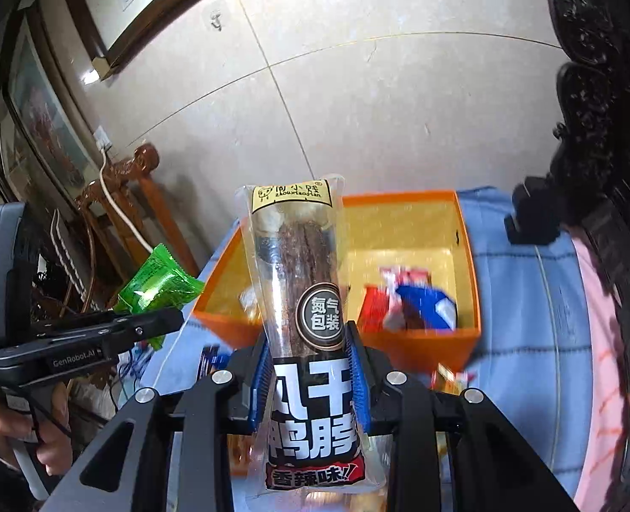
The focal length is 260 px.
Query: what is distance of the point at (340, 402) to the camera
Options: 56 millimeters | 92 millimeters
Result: 92 millimeters
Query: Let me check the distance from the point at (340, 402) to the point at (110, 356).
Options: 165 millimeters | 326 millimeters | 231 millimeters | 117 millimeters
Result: 117 millimeters
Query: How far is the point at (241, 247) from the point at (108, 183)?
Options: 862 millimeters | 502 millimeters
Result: 502 millimeters
